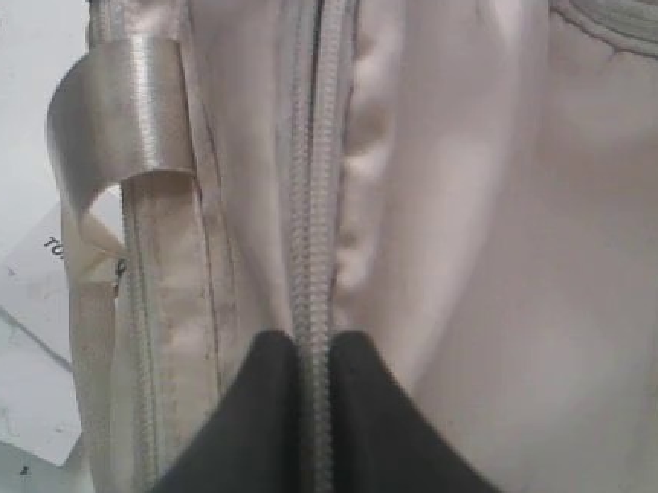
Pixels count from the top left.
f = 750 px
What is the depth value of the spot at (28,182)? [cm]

34.6 cm

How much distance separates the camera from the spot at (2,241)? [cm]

33.7 cm

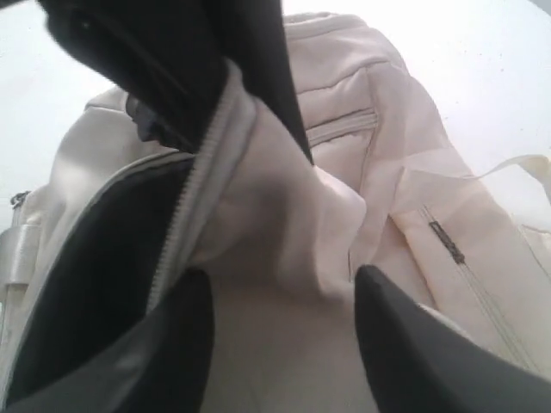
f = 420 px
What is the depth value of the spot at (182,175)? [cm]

29.6 cm

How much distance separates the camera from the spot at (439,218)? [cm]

35.6 cm

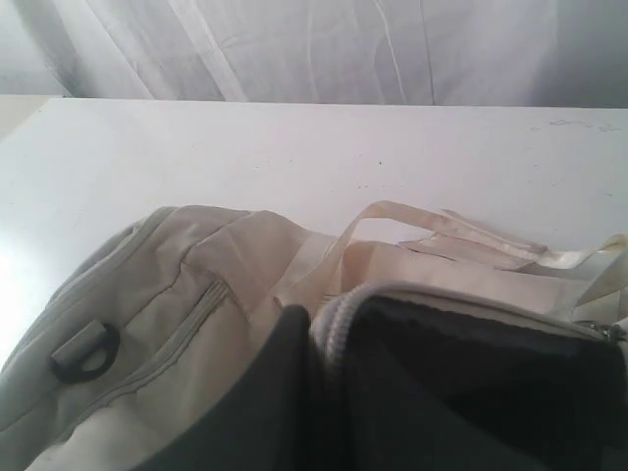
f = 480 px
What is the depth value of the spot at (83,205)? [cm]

75.2 cm

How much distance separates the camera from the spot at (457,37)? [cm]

66.3 cm

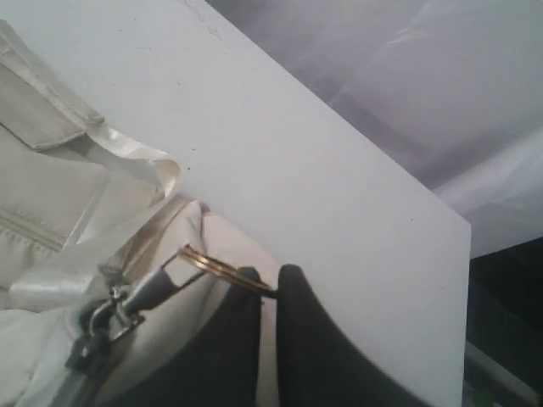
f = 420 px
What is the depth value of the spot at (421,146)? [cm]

55.6 cm

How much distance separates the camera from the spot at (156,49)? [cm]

44.2 cm

